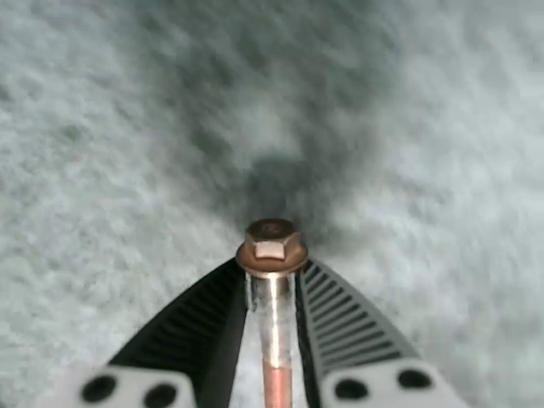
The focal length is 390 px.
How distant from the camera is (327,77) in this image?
0.325 feet

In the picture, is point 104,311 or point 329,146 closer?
point 329,146

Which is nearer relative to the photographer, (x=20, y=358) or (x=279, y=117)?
(x=279, y=117)

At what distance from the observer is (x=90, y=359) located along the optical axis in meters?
0.159

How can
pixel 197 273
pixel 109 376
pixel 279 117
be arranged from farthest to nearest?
pixel 197 273 → pixel 279 117 → pixel 109 376

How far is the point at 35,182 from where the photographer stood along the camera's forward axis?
0.398ft

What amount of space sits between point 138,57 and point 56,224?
0.064m

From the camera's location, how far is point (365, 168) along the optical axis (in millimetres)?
110

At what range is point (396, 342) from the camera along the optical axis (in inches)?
3.31

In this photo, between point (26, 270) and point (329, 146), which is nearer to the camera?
point (329, 146)

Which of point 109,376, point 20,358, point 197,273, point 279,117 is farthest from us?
point 20,358

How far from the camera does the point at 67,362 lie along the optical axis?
6.34 inches

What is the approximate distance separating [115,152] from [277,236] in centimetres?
5.4

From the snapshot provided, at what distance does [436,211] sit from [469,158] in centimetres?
1.8

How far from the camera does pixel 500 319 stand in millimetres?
132

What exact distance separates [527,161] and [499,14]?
40 mm

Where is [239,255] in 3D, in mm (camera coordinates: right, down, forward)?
(-10, 15, 113)

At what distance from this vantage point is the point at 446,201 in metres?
0.113

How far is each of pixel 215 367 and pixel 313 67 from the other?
7.6cm

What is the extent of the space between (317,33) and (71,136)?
0.075 m

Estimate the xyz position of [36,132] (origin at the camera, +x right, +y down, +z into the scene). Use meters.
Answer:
(-0.069, -0.021, 0.113)

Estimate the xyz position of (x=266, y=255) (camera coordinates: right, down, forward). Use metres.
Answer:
(-0.002, 0.014, 0.108)

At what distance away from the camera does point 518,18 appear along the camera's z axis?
0.294ft
